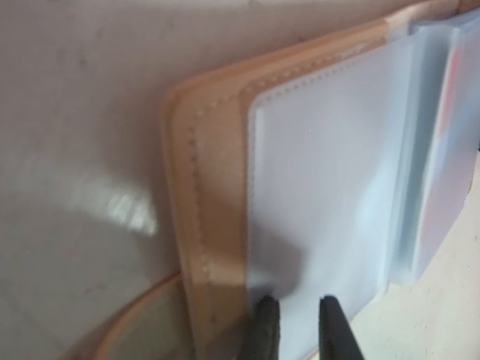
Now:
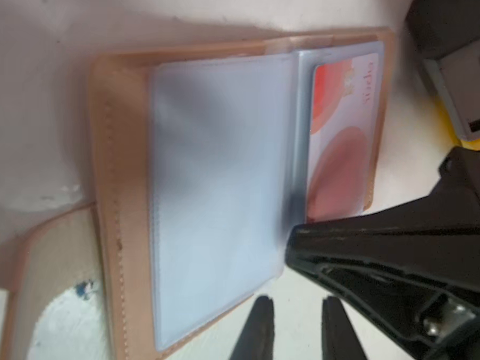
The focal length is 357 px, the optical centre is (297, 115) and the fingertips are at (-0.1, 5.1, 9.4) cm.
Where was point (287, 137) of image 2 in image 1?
[405, 138]
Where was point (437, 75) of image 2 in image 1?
out of view
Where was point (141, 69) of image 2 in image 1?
[238, 97]
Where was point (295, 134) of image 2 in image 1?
[413, 131]
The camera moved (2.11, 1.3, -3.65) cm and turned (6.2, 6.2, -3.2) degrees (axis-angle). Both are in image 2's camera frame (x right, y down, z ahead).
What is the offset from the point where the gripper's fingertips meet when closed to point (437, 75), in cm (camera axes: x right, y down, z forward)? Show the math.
Match in image 1: out of view, so can't triangulate
Depth ≈ 19.6 cm
Right of the camera = (x − centre x) × depth ÷ focal length = (437 − 297) × 19.6 ÷ 357 = 7.7 cm
Down from the camera = (y − centre y) × depth ÷ focal length = (75 − 115) × 19.6 ÷ 357 = -2.2 cm
Offset = (right, down, depth) − fingertips = (7.7, -2.2, 19.6) − (-0.1, 5.1, 9.4) = (7.8, -7.3, 10.2) cm
Between the fingers? no
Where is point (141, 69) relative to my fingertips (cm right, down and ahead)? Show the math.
Match in image 1: (238, 97)
Lens distortion: small
Without the rotation = (238, 97) rotated by (-6.2, -6.2, 3.2) degrees = (197, 131)
Parallax in y = 131 − 69 = 62 px
Pixels from centre = 131 − 115 = 16 px
Depth = (focal length × move down − pixels from centre × move ahead) ÷ parallax = (357 × 1.3 − 16 × (-3.65)) ÷ 62 = (464.1 − (-58.4)) ÷ 62 = 522.5 ÷ 62 = 8.4 cm
Right of the camera = (x − centre x) × depth ÷ focal length = (141 − 297) × 8.4 ÷ 357 = -3.7 cm
Down from the camera = (y − centre y) × depth ÷ focal length = (69 − 115) × 8.4 ÷ 357 = -1.1 cm
Offset = (right, down, depth) − fingertips = (-3.7, -1.1, 8.4) − (-0.1, 5.1, 9.4) = (-3.6, -6.2, -1.0) cm
Between the fingers? no
